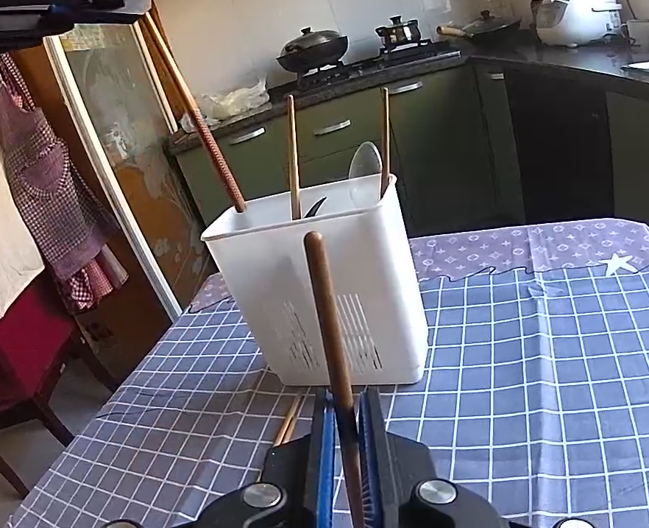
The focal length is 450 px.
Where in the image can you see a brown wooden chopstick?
(214, 155)

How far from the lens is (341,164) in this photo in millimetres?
1838

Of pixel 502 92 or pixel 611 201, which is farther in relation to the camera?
pixel 502 92

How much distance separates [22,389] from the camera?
112.4 centimetres

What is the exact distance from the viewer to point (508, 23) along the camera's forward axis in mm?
1664

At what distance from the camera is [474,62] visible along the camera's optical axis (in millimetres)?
1610

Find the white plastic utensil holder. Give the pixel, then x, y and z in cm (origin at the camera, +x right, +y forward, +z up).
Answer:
(269, 285), at (-4.1, 33.6, -1.6)

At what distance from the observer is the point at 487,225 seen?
1930mm

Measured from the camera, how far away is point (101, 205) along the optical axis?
1274 mm

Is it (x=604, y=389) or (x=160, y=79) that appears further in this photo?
(x=160, y=79)

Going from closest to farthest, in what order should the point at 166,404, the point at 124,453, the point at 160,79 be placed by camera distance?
1. the point at 124,453
2. the point at 166,404
3. the point at 160,79

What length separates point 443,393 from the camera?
335 millimetres

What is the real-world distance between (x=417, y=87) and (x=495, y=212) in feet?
2.228

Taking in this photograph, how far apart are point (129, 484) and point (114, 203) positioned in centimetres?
108.2

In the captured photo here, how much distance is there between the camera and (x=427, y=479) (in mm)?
80

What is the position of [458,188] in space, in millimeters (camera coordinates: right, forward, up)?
(583, 1907, 337)

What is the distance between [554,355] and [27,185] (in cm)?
139.3

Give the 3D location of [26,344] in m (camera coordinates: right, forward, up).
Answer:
(-0.937, 1.186, -0.232)

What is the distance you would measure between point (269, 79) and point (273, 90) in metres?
0.098
